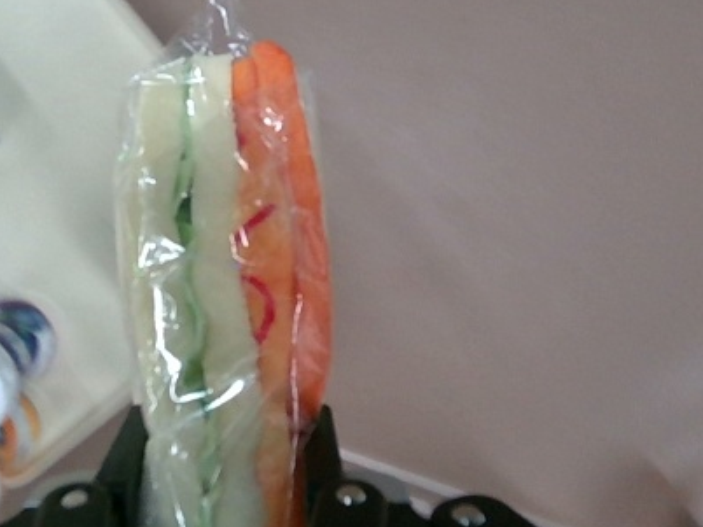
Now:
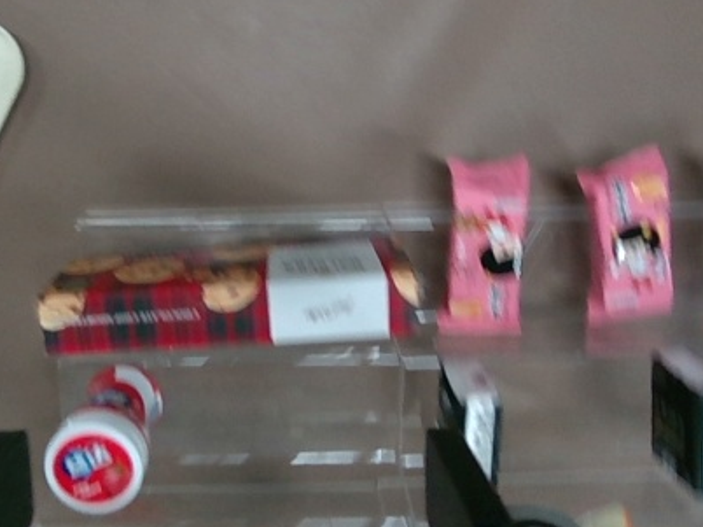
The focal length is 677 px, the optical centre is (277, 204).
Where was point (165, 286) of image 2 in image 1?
out of view
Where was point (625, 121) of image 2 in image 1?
out of view
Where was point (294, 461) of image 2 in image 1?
out of view
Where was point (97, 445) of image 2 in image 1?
out of view
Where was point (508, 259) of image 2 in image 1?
out of view
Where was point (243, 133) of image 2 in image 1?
[500, 416]
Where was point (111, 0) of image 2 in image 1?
[421, 217]
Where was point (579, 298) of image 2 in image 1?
out of view
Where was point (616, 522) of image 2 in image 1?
out of view
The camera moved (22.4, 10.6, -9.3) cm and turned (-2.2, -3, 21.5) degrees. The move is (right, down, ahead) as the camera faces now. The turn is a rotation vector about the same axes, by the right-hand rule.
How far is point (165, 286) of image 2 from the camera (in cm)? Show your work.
Match in image 1: out of view, so can't triangulate
Depth by eye ≈ 42.3 cm
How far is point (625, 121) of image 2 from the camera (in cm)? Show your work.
Match in image 1: out of view, so can't triangulate
Depth by eye ≈ 51.2 cm
